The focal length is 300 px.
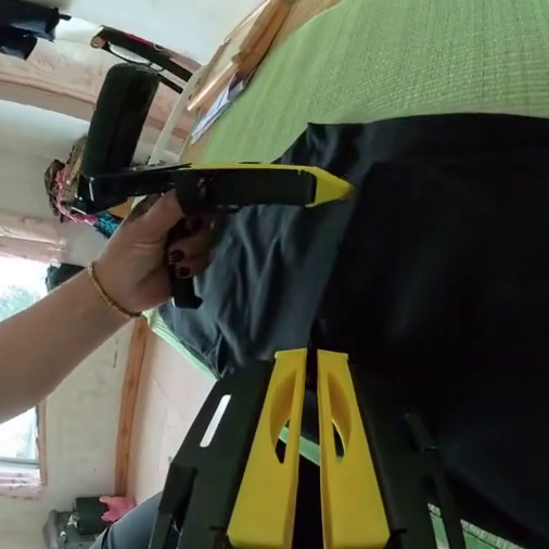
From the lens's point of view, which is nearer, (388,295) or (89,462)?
(388,295)

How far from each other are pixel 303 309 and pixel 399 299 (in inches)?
4.89

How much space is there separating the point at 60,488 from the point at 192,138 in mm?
4895

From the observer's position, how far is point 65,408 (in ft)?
11.14

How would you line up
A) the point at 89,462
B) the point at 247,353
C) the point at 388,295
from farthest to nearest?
the point at 89,462
the point at 247,353
the point at 388,295

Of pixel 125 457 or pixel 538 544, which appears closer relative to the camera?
pixel 538 544

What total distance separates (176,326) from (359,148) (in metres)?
0.48

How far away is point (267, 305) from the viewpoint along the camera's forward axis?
40.0 centimetres

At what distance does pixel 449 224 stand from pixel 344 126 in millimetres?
258

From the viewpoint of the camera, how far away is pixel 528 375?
143 millimetres

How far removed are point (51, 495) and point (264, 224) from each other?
206.57 inches

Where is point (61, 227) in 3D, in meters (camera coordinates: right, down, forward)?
(-2.609, -0.736, 3.381)

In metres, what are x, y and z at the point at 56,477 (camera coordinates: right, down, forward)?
(-3.317, 2.612, 3.161)

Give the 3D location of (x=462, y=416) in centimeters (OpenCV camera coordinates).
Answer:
(12.9, 9.0, 16.7)

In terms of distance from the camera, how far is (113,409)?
12.304 ft

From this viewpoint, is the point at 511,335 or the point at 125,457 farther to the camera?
the point at 125,457

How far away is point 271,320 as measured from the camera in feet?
1.26

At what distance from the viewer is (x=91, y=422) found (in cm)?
356.5

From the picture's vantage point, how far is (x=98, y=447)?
3548 mm

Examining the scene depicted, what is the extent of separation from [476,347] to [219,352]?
0.35m

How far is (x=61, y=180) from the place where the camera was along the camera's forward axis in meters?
2.68

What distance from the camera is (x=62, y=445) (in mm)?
3286

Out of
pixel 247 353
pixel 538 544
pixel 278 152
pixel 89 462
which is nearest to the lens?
pixel 538 544
